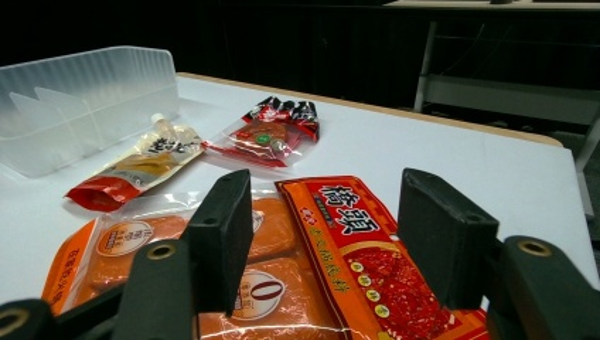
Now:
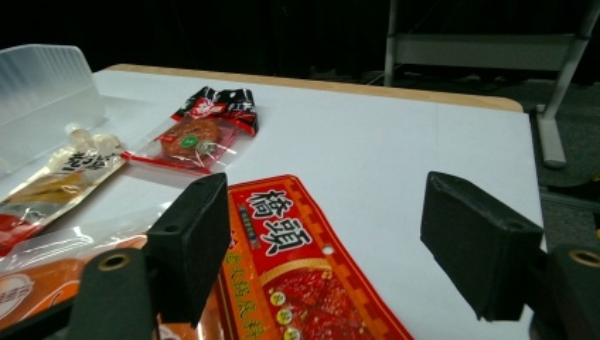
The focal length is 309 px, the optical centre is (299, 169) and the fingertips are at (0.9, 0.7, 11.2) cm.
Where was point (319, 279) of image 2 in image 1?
[390, 257]
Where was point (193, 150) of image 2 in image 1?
[267, 146]
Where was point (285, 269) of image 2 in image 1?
[360, 246]
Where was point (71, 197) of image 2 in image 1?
[164, 172]
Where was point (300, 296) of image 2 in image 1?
[376, 268]
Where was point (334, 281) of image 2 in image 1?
[403, 260]
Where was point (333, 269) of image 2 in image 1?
[401, 252]
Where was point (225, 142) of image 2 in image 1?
[291, 144]
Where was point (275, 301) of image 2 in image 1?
[355, 268]
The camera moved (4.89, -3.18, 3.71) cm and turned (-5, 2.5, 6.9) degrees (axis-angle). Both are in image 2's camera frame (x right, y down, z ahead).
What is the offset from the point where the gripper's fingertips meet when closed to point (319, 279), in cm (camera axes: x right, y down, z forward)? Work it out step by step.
Same point in image 1: (390, 257)
Lens distortion: small
With the camera's turn undone = (390, 257) rotated by (5, -2.5, -6.9) degrees = (382, 217)
Shift in x = 382 − 319 = 63 px
Pixels from centre = 382 − 299 = 83 px
Depth = (focal length × move right − pixels from centre × move ahead) / shift = (309 × 4.89 − 83 × 3.71) / 63 = (1511.01 − 307.93) / 63 = 1203.08 / 63 = 19.1 cm
Right of the camera = (x − centre x) × depth / focal length = (319 − 299) × 19.1 / 309 = 1.2 cm
Down from the camera = (y − centre y) × depth / focal length = (279 − 169) × 19.1 / 309 = 6.8 cm
Offset = (right, down, depth) − fingertips = (1.2, 6.8, 19.1) − (0.9, 0.7, 11.2) = (0.3, 6.1, 7.9) cm
Between the fingers? no
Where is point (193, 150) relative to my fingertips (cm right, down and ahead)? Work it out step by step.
Same point in image 1: (267, 146)
Lens distortion: small
With the camera's turn undone = (267, 146) rotated by (5, -2.5, -6.9) degrees = (249, 123)
Shift in x = 249 − 193 = 56 px
Pixels from centre = 249 − 299 = -50 px
Depth = (focal length × move right − pixels from centre × move ahead) / shift = (309 × 4.89 − (-50) × 3.71) / 56 = (1511.01 − (-185.5)) / 56 = 1696.51 / 56 = 30.3 cm
Right of the camera = (x − centre x) × depth / focal length = (193 − 299) × 30.3 / 309 = -10.4 cm
Down from the camera = (y − centre y) × depth / focal length = (150 − 169) × 30.3 / 309 = -1.9 cm
Offset = (right, down, depth) − fingertips = (-10.4, -1.9, 30.3) − (0.9, 0.7, 11.2) = (-11.3, -2.6, 19.1) cm
Between the fingers? no
